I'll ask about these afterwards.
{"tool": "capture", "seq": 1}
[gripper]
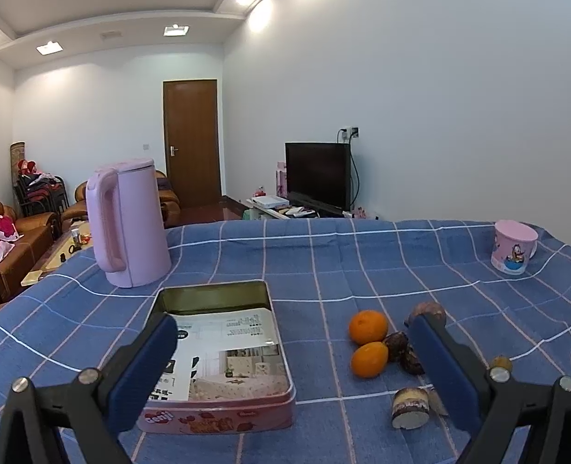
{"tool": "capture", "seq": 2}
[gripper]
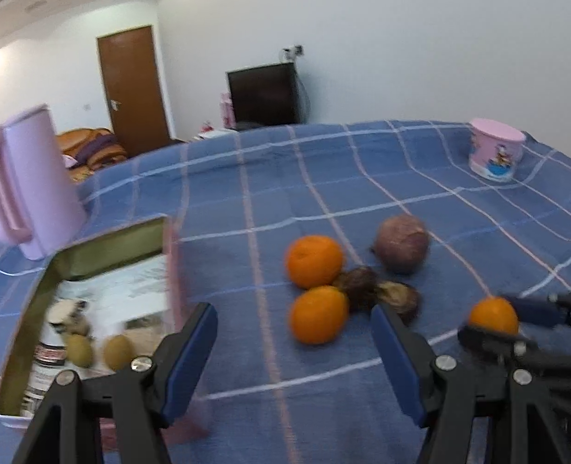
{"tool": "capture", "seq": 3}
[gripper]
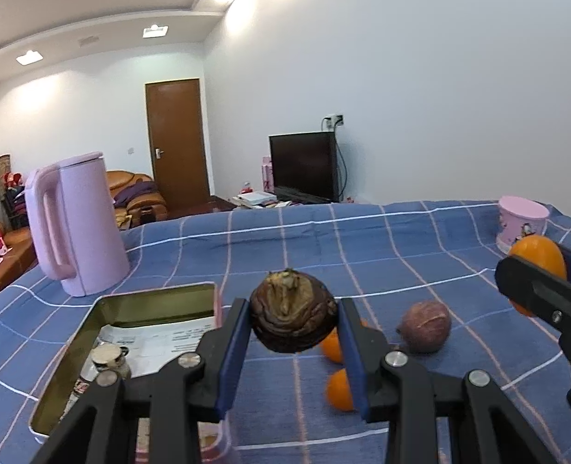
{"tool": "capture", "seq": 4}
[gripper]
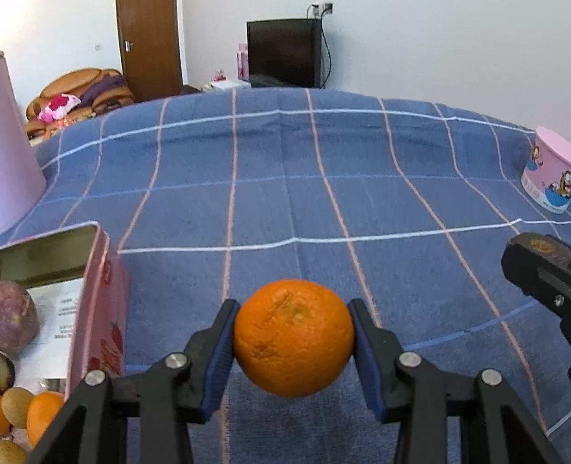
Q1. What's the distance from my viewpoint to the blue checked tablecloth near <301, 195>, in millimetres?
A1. 247

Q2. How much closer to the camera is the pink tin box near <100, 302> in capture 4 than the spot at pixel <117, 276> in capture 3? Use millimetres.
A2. 278

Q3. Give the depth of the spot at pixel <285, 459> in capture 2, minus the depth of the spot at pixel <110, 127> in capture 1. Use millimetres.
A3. -3233

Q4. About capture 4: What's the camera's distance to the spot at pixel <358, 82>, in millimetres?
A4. 1292

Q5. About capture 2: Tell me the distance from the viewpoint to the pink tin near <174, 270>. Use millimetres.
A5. 195

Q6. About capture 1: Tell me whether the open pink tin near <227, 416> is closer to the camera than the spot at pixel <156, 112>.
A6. Yep.

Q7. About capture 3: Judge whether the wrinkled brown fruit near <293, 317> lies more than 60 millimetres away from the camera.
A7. Yep.

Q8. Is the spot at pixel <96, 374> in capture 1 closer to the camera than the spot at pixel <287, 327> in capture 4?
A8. Yep.

